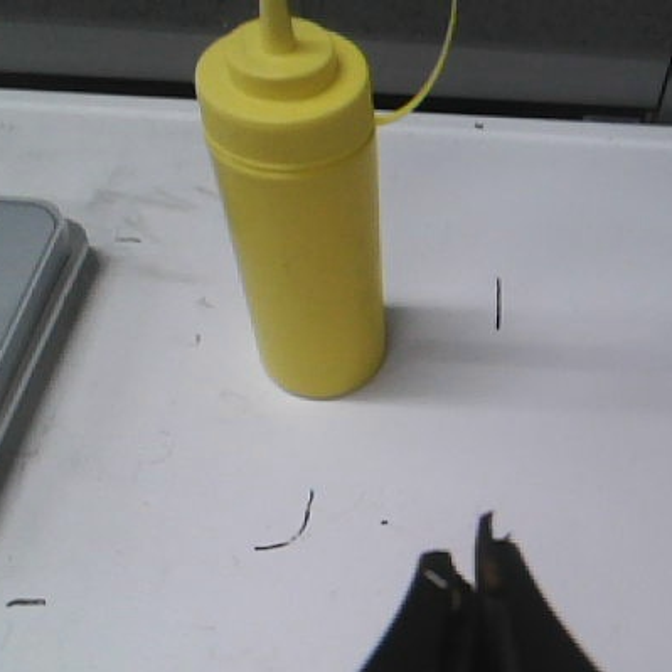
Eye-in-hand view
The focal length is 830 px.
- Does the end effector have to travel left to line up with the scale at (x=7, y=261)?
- Yep.
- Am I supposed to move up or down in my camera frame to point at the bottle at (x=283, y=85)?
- Up.
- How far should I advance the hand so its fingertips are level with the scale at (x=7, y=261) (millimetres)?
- Approx. 295mm.
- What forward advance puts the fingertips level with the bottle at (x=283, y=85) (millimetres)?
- Approx. 195mm.
